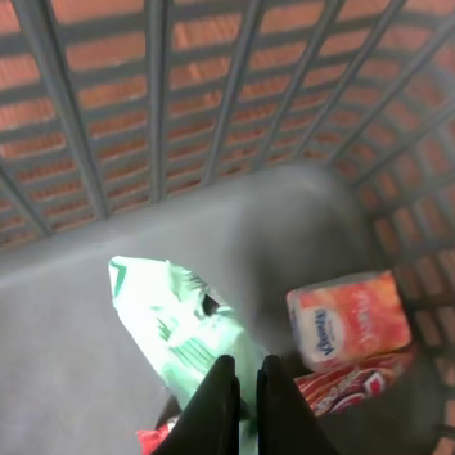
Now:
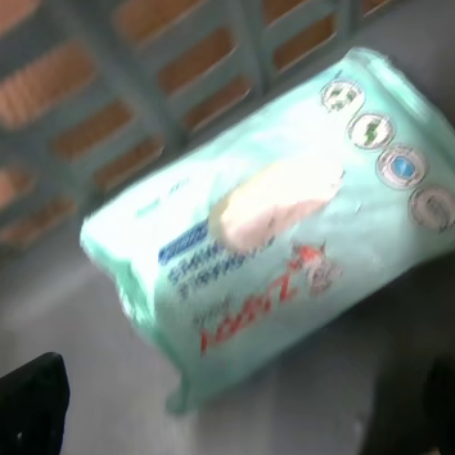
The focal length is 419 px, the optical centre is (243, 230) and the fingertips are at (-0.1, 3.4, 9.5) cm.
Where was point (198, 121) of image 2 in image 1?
[114, 195]
